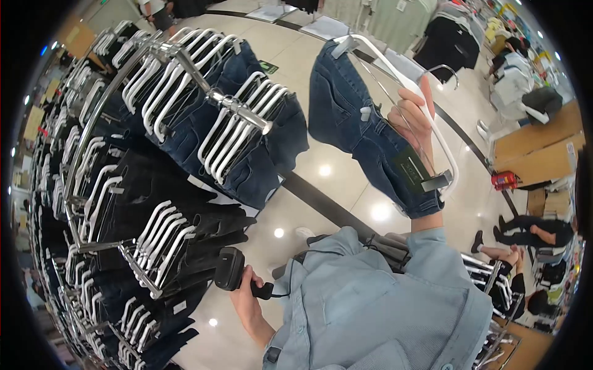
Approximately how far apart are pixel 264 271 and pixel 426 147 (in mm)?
1530

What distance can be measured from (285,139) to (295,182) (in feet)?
2.75

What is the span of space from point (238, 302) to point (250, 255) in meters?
1.39

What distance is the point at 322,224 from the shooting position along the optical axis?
1.54 meters

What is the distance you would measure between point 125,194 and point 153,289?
30.6 cm

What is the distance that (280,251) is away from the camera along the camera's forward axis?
64.01 inches

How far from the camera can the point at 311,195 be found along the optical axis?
61.81 inches

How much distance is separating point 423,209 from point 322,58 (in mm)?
371

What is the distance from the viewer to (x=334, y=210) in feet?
5.02

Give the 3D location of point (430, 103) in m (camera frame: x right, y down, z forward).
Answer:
(0.212, -0.146, 0.234)

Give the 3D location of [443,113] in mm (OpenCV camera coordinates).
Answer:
(1979, -1099, 1928)

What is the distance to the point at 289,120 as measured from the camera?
68.0 centimetres

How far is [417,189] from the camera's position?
0.30 m

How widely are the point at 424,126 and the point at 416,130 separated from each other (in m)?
0.02

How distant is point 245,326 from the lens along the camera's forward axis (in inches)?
12.96

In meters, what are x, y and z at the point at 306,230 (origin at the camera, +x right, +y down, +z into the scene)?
(0.043, 0.315, 1.576)

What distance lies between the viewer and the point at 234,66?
46.2 cm

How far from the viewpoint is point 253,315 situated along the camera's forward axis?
0.34m
